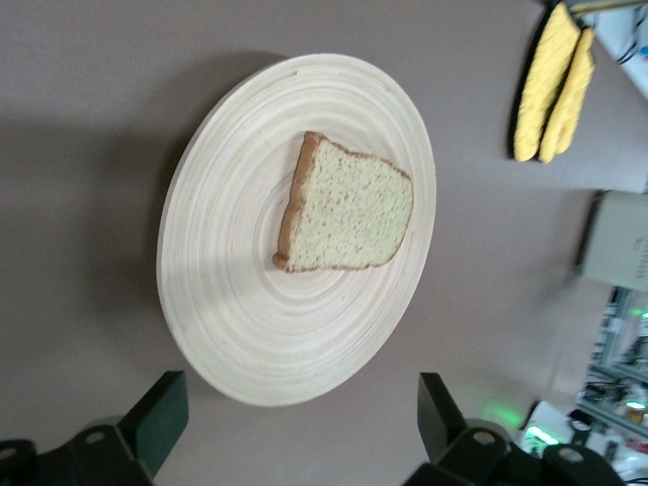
Input: Side of the plate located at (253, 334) with respect to the end effector: left or right?
Output: Left.
Input: How far should I advance the hand so its fingertips are level with the plate?
Output: 166 mm.
